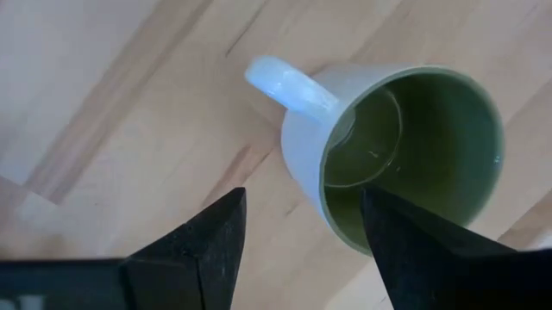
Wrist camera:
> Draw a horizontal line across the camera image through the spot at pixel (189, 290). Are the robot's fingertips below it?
no
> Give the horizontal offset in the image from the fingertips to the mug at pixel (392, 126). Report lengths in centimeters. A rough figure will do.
8 cm to the right
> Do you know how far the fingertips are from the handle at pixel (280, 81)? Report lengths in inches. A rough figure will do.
~2 in
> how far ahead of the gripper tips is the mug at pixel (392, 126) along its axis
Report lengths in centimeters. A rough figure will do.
~11 cm
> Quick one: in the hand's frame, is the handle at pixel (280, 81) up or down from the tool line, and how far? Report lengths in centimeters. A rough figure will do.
4 cm up
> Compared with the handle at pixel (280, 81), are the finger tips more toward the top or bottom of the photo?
bottom
